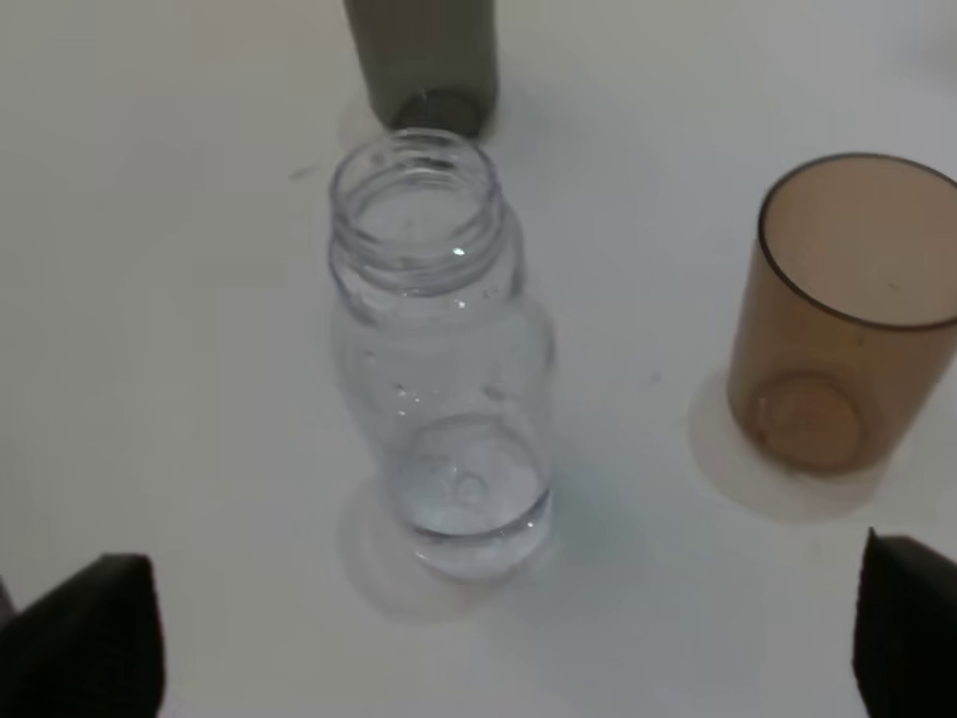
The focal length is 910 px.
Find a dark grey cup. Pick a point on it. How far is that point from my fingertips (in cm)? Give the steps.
Where the fingertips would meet: pixel (500, 587), depth ~ 12.0 cm
Dark grey cup: pixel (422, 62), depth ~ 40.6 cm
Ahead = object depth - fingertip depth = 40.6 - 12.0 = 28.6 cm
Right of the fingertips ~ -2.9 cm
Down from the fingertips ~ -16.2 cm
Distance = sqrt(ahead**2 + right**2 + down**2) = sqrt(28.6**2 + (-2.9)**2 + (-16.2)**2) = 33.0 cm
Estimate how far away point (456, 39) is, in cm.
40.1
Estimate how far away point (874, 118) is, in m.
0.436
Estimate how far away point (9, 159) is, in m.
0.436
